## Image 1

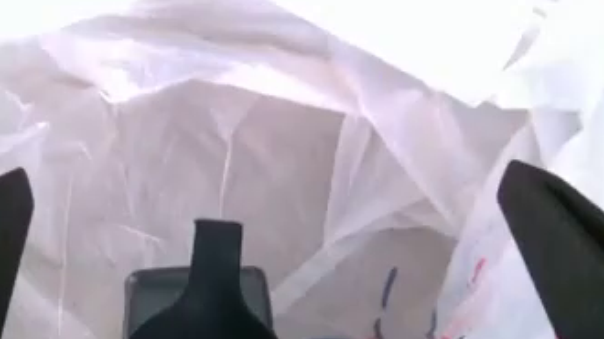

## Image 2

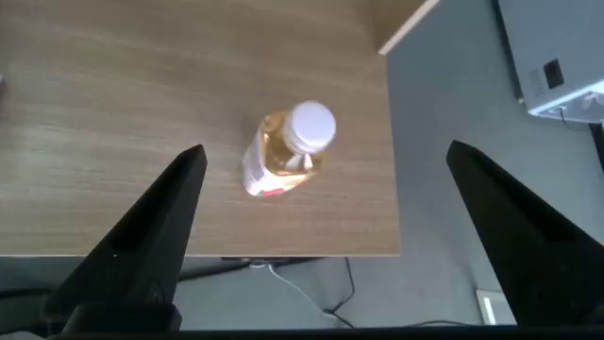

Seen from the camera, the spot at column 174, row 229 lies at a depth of 92 mm.
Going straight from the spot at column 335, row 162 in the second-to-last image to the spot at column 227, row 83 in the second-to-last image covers 54 mm.
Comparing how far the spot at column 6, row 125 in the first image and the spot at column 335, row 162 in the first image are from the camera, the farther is the spot at column 335, row 162 in the first image.
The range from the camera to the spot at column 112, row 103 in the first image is 228 mm.
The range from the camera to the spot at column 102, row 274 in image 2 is 69 mm.
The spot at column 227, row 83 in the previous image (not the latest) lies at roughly 240 mm from the camera.
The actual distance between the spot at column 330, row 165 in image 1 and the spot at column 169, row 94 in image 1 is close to 71 mm.
